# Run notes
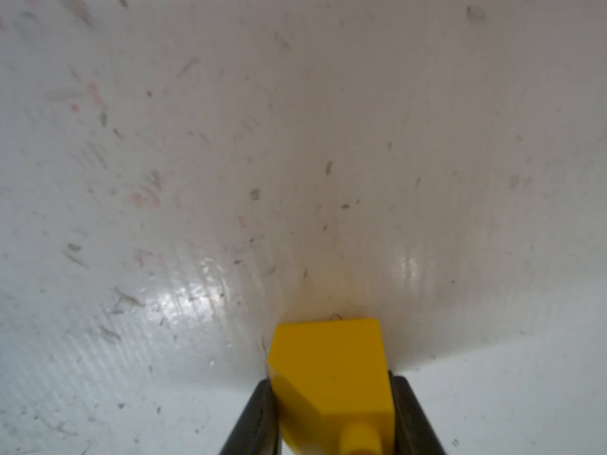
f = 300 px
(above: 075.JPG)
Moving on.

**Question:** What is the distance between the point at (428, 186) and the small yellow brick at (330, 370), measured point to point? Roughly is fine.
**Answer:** Around 5 cm.

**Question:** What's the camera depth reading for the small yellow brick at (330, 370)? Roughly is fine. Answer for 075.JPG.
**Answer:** Around 8 cm.

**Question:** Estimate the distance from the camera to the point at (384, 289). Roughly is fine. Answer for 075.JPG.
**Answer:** Around 9 cm.

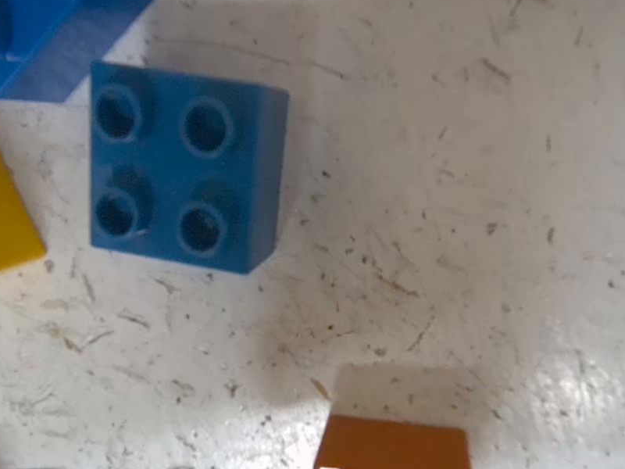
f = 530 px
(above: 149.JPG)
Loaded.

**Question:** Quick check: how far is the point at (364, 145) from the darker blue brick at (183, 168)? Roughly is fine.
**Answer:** Around 4 cm.

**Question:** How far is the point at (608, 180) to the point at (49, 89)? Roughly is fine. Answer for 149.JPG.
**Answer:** Around 12 cm.

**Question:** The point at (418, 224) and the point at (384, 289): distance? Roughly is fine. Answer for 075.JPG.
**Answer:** Around 2 cm.

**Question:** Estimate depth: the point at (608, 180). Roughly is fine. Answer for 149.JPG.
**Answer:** Around 10 cm.

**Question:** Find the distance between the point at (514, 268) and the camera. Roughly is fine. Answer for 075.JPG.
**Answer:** Around 9 cm.

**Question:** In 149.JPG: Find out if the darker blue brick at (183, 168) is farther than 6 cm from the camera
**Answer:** Yes.

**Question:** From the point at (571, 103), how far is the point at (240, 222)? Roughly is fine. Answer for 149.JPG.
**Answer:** Around 7 cm.

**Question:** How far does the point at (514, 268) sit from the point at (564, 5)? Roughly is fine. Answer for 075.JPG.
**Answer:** Around 7 cm.

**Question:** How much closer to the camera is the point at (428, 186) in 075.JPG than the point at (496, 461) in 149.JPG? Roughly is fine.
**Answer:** 4 cm.

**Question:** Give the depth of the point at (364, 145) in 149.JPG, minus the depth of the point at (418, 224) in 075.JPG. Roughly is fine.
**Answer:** 3 cm.

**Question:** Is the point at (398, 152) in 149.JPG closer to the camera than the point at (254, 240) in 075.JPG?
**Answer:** No.

